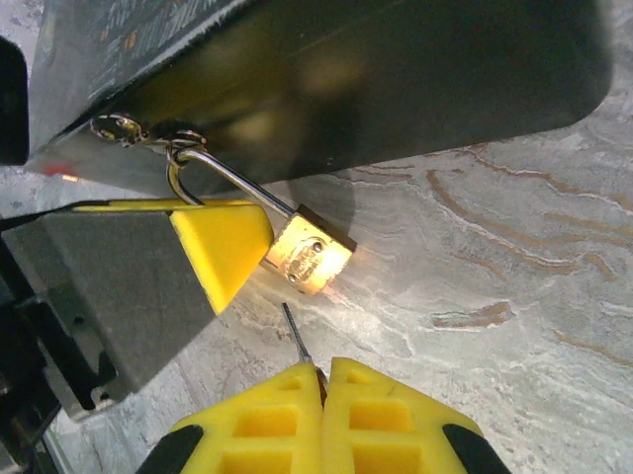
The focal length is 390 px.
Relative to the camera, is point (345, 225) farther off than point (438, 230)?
Yes.
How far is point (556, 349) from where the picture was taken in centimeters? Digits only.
10
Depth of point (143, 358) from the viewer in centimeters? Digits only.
12
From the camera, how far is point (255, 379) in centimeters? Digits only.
18
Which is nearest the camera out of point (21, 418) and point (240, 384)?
point (21, 418)
